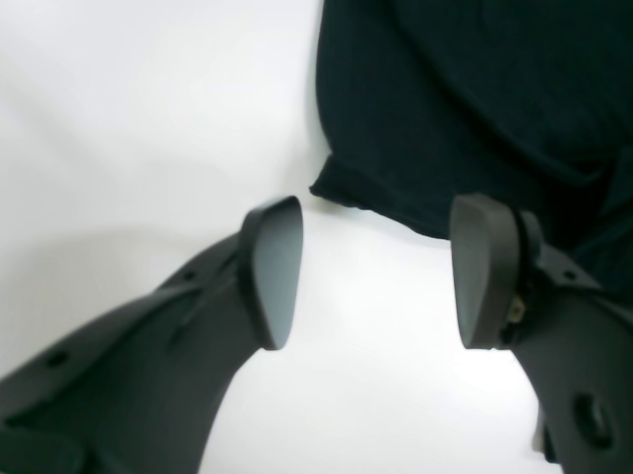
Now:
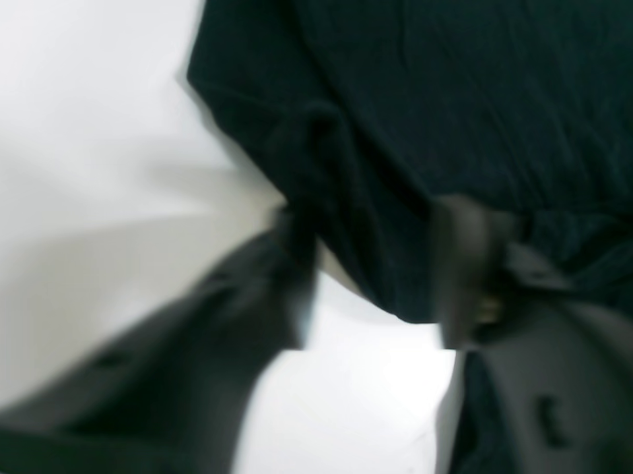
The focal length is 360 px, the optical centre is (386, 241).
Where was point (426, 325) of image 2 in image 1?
hidden
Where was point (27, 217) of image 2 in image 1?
[240, 142]
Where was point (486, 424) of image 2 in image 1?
hidden
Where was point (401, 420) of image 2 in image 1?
hidden
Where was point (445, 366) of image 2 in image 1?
hidden
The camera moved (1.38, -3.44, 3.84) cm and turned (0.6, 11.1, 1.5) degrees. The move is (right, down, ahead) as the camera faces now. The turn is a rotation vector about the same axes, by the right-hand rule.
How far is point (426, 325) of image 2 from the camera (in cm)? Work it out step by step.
Match in image 1: hidden, so can't triangulate
Depth by eye ≈ 15.3 cm
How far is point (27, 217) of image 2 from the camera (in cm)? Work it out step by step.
Match in image 1: (240, 142)
Lens distortion: too large to triangulate
Depth by eye ≈ 11.1 cm
